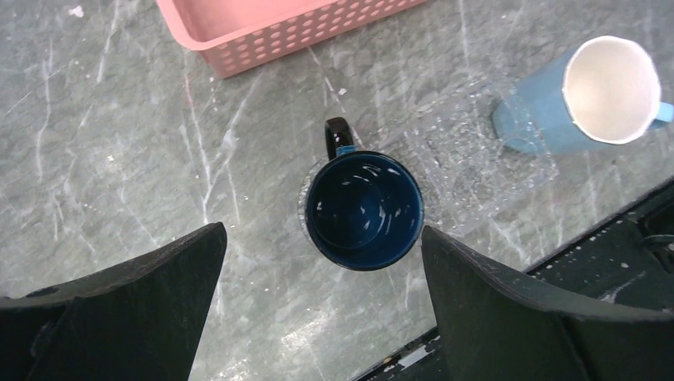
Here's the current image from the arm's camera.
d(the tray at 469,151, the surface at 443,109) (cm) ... 5.1
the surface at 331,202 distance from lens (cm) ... 32.6
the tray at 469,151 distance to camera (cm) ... 35.9
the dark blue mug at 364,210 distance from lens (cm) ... 33.3
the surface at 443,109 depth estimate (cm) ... 35.8
